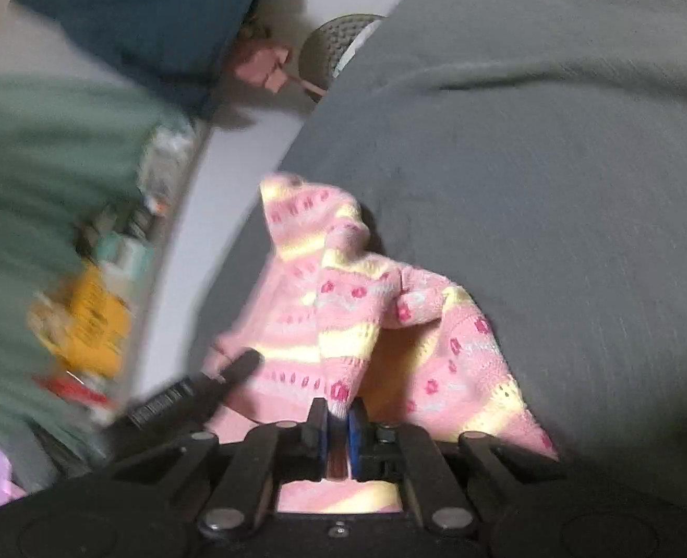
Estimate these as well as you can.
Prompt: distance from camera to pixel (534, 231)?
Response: I'd say 4.9 inches.

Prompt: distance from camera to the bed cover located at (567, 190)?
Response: I'd say 4.6 inches.

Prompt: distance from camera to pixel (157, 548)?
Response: I'd say 1.7 inches.

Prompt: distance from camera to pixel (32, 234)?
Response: I'd say 49.0 inches.

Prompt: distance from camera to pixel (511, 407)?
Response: I'd say 4.3 inches.

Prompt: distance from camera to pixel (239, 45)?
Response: I'd say 42.4 inches.

